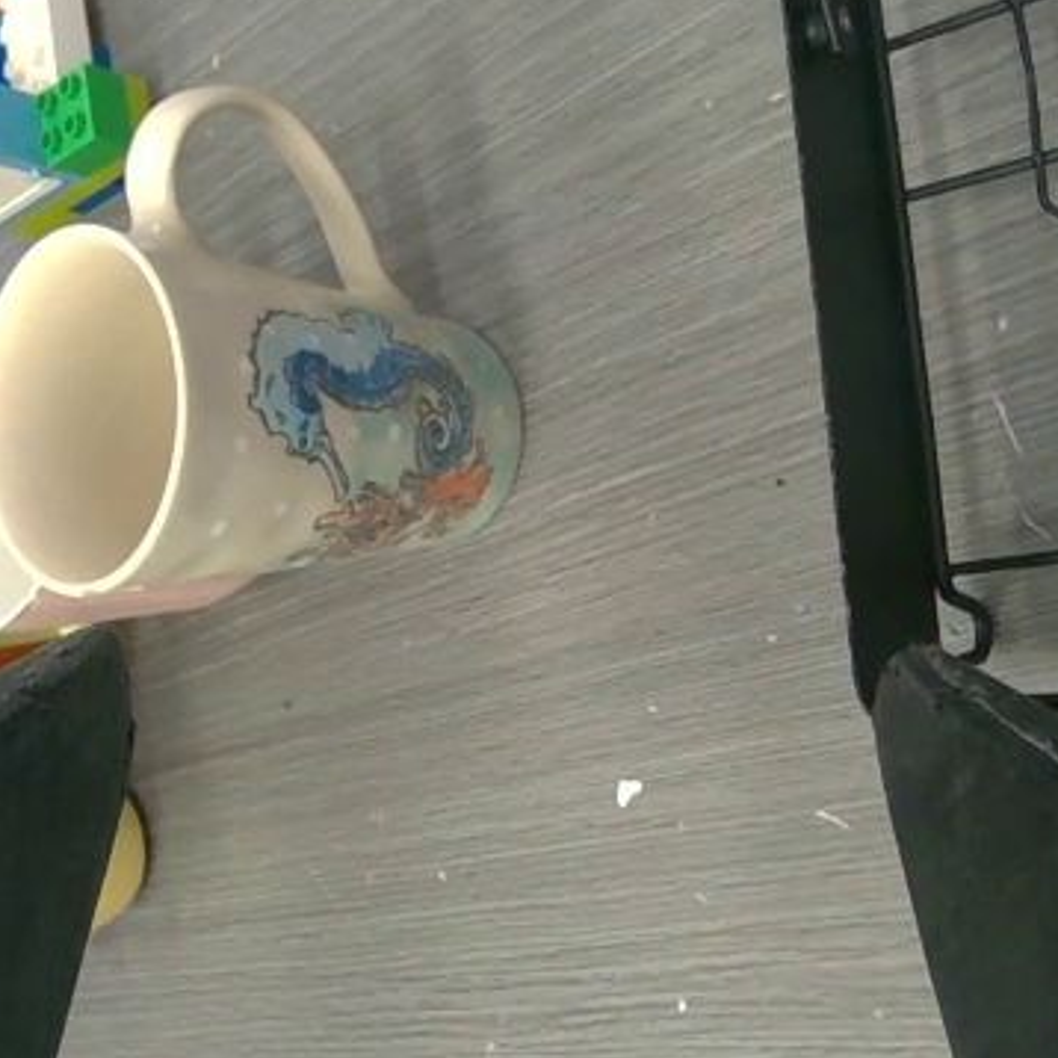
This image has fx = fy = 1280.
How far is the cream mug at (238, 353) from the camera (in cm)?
32.9
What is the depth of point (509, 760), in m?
0.41
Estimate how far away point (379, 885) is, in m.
0.45
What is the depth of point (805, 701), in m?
0.35
